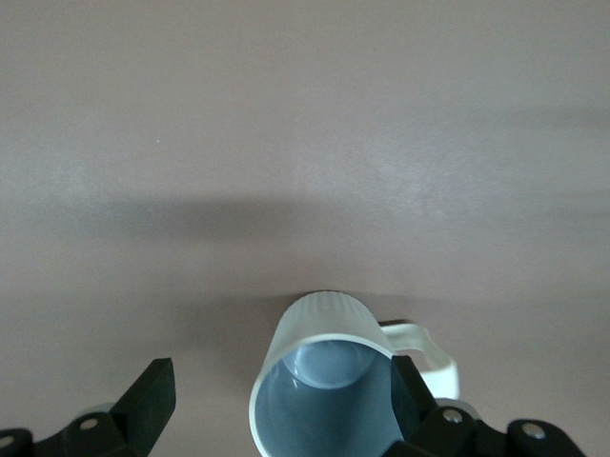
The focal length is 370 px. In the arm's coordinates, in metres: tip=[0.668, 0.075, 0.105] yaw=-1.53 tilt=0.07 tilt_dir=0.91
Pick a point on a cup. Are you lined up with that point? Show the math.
Cup: at (320, 402)
Where the gripper would land: (288, 342)
Error right in the picture ≈ 0.015 m
Error up in the picture ≈ -0.067 m
Picture right, in the arm's axes = (cos(yaw), sin(yaw)) = (cos(-1.53), sin(-1.53)) = (0.041, -0.999)
Picture up, in the arm's axes = (-sin(yaw), cos(yaw)) = (0.999, 0.041)
Move = error right × picture right + error up × picture up = 0.015 × (0.041, -0.999) + (-0.067) × (0.999, 0.041) = (-0.066, -0.018) m
New position = tip + move = (0.668, 0.075) + (-0.066, -0.018) = (0.602, 0.057) m
Distance to move = √((-0.066)² + (-0.018)²) = 0.068 m
Lined up (within 0.02 m)? 0.068 ≥ 0.02, so no
